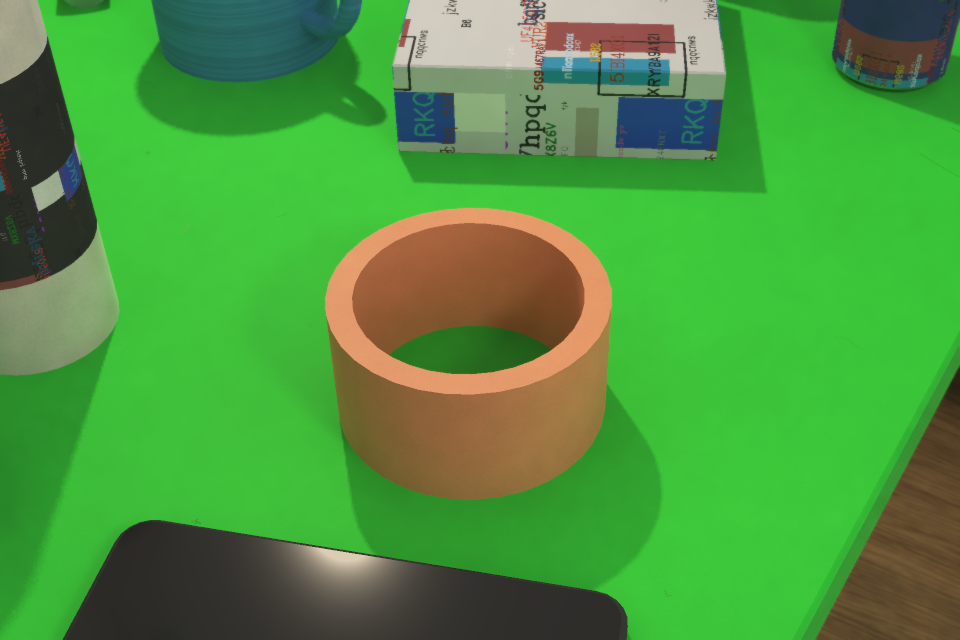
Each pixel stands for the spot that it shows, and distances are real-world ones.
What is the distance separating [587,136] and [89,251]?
216 millimetres

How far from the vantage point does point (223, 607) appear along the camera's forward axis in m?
0.380

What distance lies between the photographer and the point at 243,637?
0.372 m

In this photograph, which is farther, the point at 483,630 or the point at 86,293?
the point at 86,293

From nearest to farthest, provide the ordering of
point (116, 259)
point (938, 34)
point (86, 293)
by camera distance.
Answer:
point (86, 293)
point (116, 259)
point (938, 34)

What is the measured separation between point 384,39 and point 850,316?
28.2cm

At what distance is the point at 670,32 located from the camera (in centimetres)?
55.7

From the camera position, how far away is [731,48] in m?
0.632

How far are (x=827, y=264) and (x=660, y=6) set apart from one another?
14.7cm

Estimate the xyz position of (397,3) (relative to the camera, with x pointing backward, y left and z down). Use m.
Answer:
(-0.673, 0.043, -0.164)

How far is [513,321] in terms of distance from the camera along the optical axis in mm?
478

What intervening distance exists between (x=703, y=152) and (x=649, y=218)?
4.9 cm

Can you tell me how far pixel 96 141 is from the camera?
22.89 inches

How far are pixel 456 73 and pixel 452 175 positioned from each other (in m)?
0.044

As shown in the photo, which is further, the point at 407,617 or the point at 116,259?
the point at 116,259

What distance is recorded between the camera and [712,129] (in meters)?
0.550

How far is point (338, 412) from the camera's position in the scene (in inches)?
17.76

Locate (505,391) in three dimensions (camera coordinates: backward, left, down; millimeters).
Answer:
(-390, -8, 22)

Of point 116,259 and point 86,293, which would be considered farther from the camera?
point 116,259

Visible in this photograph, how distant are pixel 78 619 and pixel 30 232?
133 mm

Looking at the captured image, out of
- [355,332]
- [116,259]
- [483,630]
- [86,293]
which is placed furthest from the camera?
[116,259]

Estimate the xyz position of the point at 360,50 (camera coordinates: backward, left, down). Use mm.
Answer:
(-637, 59, -133)

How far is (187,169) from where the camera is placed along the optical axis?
1.849ft
